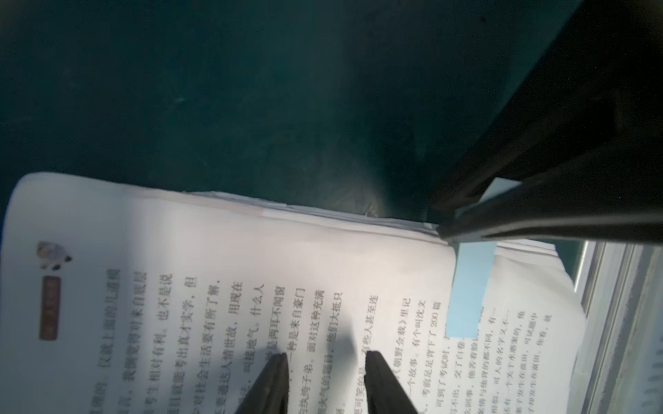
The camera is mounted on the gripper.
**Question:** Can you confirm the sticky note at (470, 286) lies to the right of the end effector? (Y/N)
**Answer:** Y.

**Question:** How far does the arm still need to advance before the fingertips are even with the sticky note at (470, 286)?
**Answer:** 2.7 centimeters.

